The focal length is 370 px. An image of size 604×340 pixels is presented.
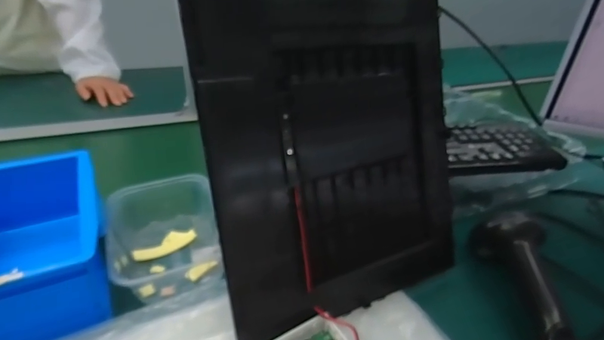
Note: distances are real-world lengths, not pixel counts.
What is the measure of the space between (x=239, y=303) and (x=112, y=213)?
23.4 centimetres

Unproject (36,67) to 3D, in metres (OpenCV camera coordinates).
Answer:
(-0.697, -0.272, 1.017)

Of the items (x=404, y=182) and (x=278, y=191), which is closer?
(x=278, y=191)

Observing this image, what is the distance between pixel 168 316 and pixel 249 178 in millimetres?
155

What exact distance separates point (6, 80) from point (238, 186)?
105.9 cm

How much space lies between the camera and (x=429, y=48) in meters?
0.367

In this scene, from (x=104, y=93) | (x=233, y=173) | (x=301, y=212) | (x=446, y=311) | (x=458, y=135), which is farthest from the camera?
(x=104, y=93)

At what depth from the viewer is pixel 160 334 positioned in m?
0.331

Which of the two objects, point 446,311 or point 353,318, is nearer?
point 353,318

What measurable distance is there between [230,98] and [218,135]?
0.028m

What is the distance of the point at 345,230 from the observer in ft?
1.144

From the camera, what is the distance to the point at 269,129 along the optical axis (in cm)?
29.5

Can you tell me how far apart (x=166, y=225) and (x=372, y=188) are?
11.41 inches

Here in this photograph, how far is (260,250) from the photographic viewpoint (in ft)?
0.979

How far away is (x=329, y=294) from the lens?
339 millimetres

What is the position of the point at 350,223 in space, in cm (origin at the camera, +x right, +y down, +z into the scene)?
(4.6, 5.1, 35.1)

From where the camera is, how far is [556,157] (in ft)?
1.664

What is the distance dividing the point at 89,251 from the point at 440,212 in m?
0.335

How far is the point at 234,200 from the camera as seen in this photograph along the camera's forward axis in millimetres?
287

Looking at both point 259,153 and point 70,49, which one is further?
point 70,49

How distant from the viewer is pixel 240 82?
0.911 feet

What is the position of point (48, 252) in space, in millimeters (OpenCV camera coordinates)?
(-293, 95, 451)

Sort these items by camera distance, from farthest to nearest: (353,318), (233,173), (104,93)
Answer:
(104,93)
(353,318)
(233,173)
